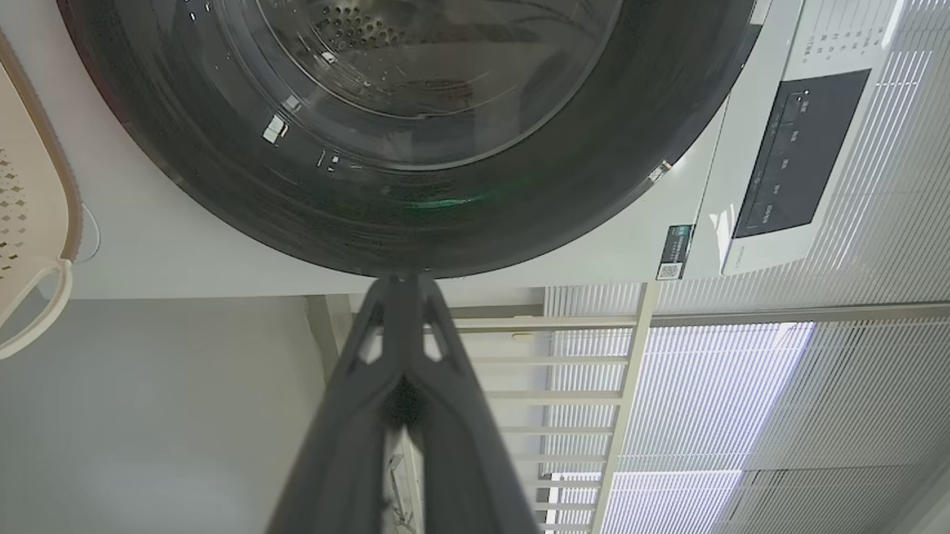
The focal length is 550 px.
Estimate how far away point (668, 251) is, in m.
0.499
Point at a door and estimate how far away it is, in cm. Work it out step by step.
Position in the image: (135, 89)
Edges: (77, 45), (749, 45)
Apparent span = 749 - 77 = 672 px
True span ≈ 45.9 cm
Distance = focal length * true span / apparent span = 550 * 45.9 / 672 = 37.6 cm
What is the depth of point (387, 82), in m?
0.453
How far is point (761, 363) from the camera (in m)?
1.819
